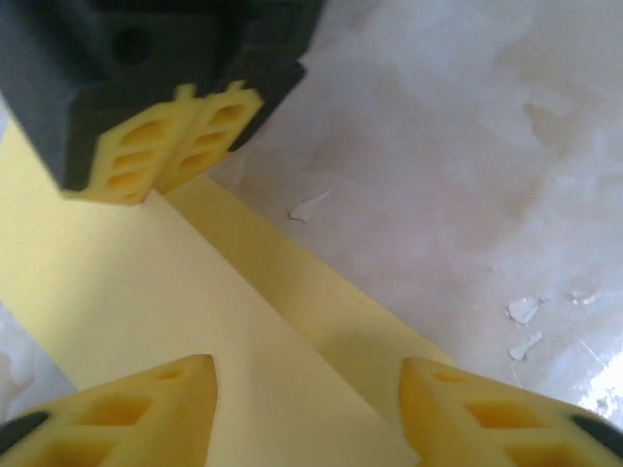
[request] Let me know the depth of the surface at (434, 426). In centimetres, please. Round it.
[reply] 7 centimetres.
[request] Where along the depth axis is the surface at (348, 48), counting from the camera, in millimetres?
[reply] 132 millimetres.
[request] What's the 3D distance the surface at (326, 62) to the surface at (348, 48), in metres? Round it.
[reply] 0.01 metres.
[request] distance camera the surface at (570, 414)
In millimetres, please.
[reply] 65 millimetres.
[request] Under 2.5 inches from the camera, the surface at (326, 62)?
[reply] No.
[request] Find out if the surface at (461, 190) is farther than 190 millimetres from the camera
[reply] No.
